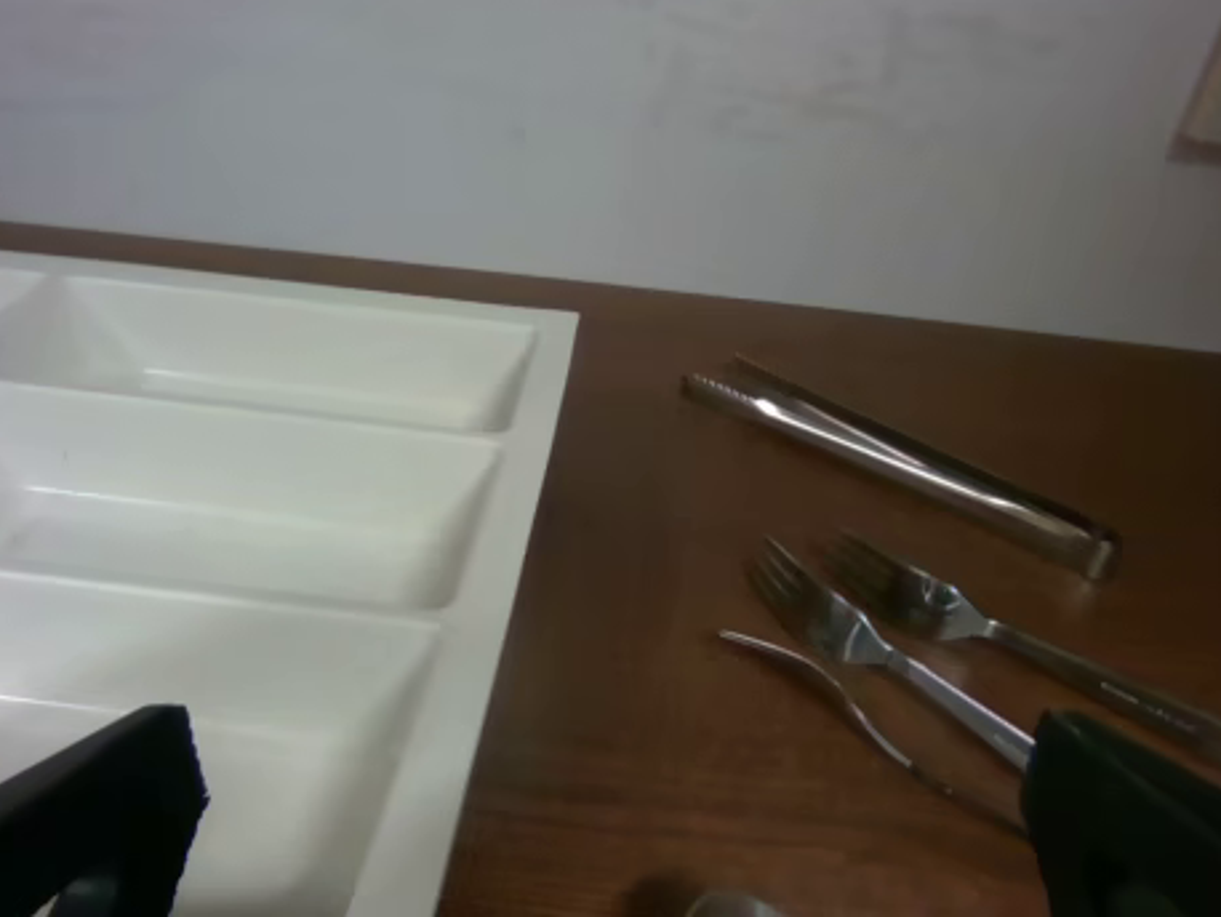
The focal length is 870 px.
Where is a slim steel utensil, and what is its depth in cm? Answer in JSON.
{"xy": [774, 401], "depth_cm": 47.6}
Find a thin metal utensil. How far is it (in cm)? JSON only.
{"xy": [910, 598], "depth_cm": 34.7}
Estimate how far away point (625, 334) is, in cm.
55.3
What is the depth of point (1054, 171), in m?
0.559
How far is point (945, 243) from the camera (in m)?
0.589
